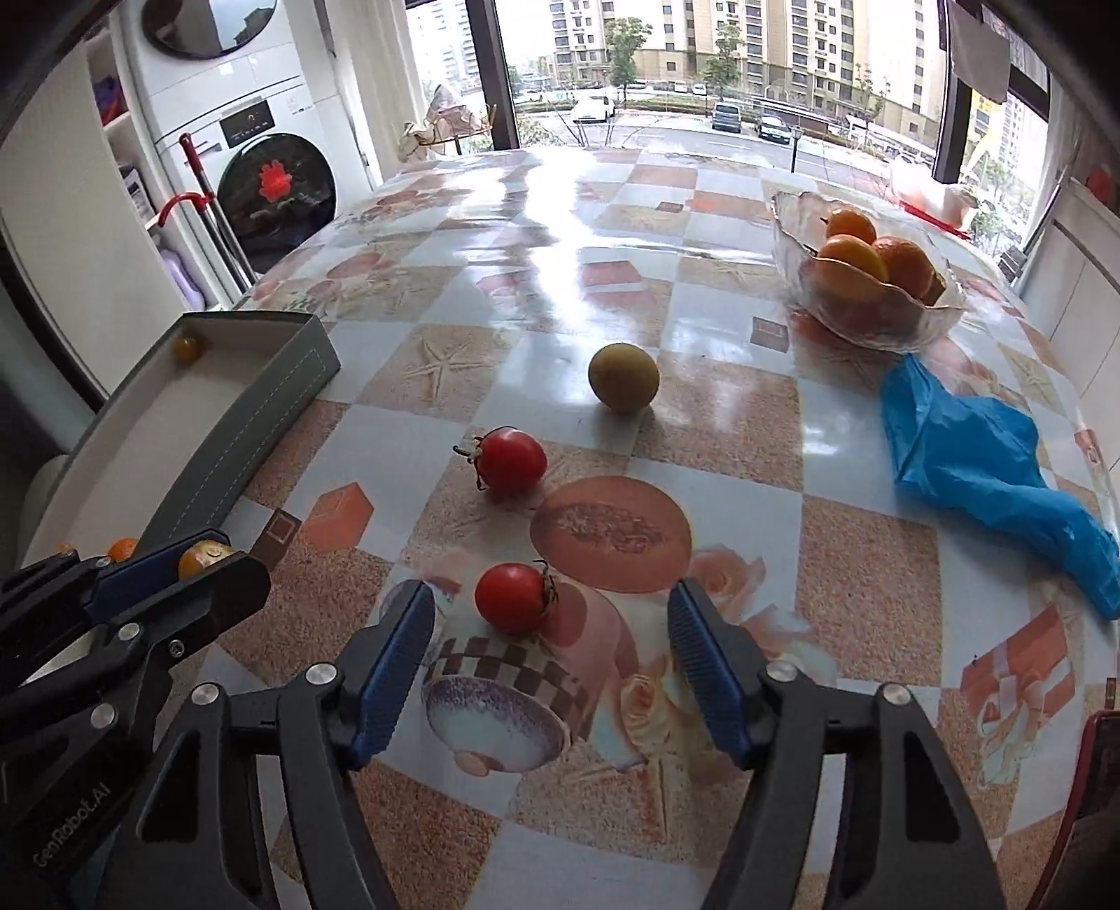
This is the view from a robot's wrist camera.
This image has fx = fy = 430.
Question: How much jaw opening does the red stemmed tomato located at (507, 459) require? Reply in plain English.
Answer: The breadth of the red stemmed tomato located at (507, 459) is about 2.3 centimeters.

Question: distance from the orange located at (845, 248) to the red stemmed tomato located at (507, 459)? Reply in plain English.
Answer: The orange located at (845, 248) and the red stemmed tomato located at (507, 459) sit about 18.0 centimeters from each other.

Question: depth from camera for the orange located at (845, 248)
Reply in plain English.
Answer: The distance from the camera to the orange located at (845, 248) is 14.1 centimeters.

